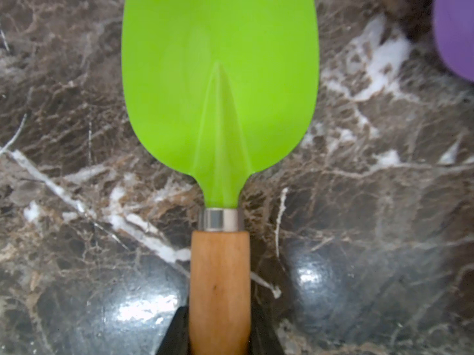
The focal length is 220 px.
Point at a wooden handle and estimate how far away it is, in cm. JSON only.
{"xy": [219, 299], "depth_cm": 7.0}
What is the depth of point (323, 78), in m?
0.09
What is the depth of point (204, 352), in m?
0.07
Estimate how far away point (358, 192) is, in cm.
8.9
